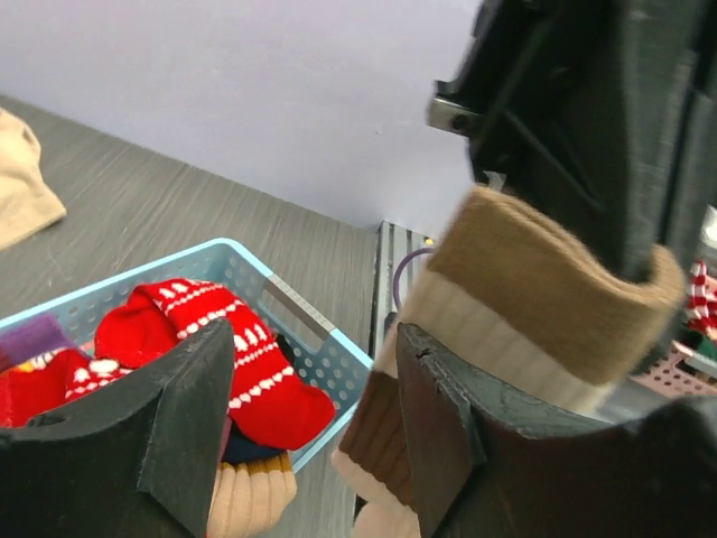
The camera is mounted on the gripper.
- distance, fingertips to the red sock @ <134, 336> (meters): 0.24
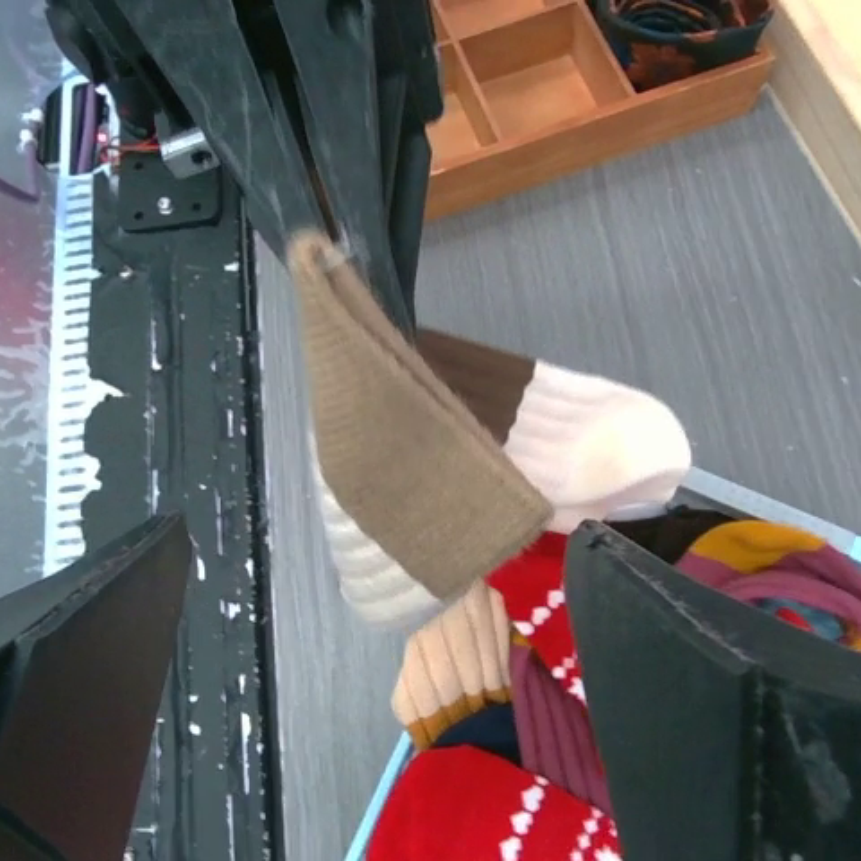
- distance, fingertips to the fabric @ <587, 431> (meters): 0.11
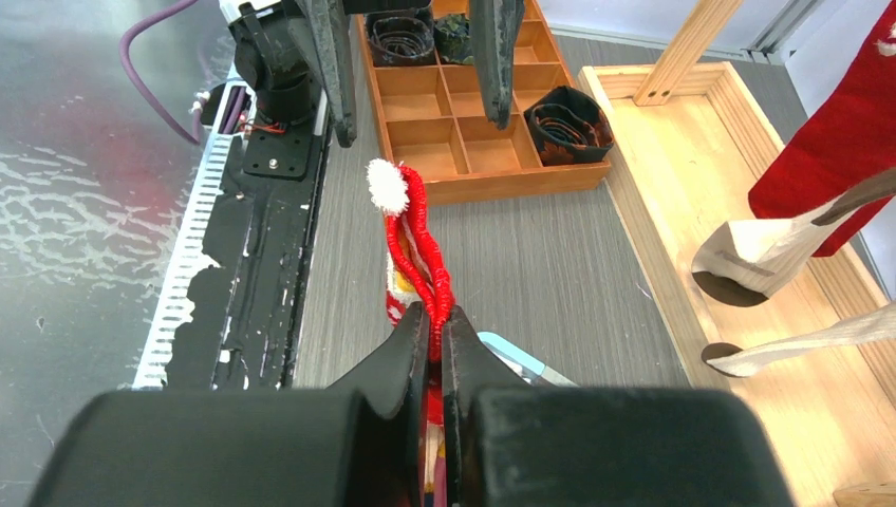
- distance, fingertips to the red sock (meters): 0.35
